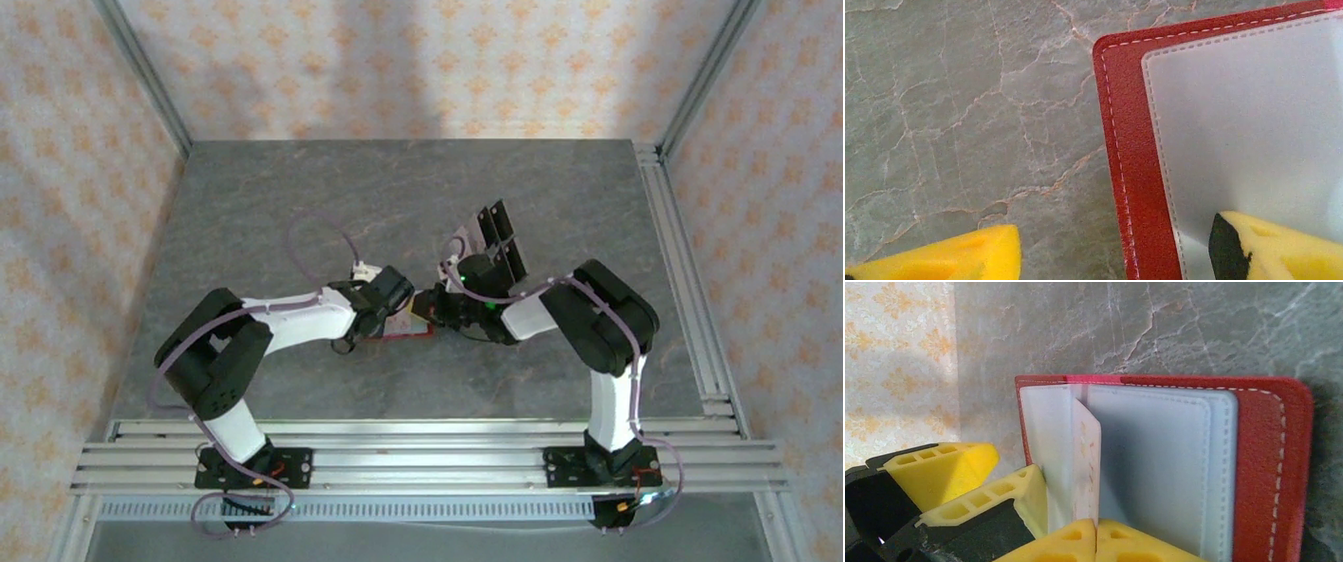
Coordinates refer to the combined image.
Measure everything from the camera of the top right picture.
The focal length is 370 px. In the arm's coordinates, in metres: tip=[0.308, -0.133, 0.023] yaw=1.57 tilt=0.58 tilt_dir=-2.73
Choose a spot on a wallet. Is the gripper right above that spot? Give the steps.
Wallet: pixel (1126, 151)
Going straight down, the gripper lands at: (1122, 226)
Offset right in the image ≈ 0.002 m
Offset up in the image ≈ 0.020 m
Image right, in the arm's axes = (cos(yaw), sin(yaw)) = (cos(1.57), sin(1.57)) = (0.001, 1.000)
Image up, in the arm's axes = (-sin(yaw), cos(yaw)) = (-1.000, 0.001)
Move = offset right · image right + offset up · image up = 0.002 · (0.001, 1.000) + 0.020 · (-1.000, 0.001) = (-0.020, 0.002) m
Target = tip + move = (0.308, -0.133) + (-0.020, 0.002) = (0.288, -0.131) m
Distance to move = √((-0.020)² + 0.002²) = 0.02010 m
Lined up (within 0.02 m)? 0.02010 ≥ 0.02, so no
